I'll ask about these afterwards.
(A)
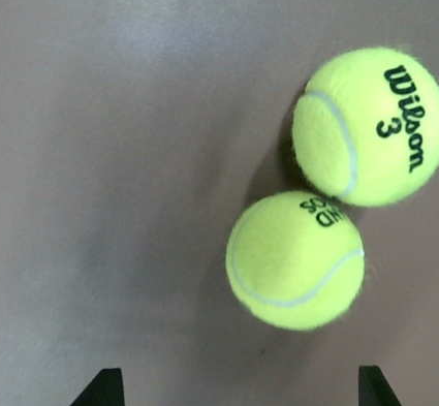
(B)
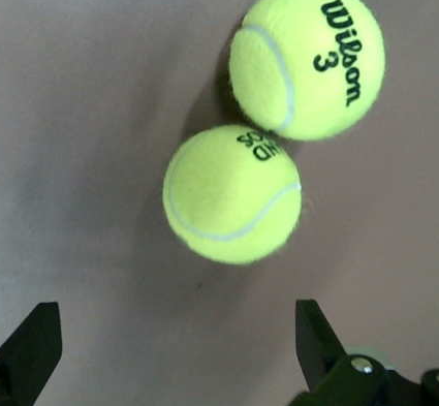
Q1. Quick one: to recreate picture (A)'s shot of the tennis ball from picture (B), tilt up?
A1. yes

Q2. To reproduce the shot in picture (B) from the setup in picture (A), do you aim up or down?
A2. down

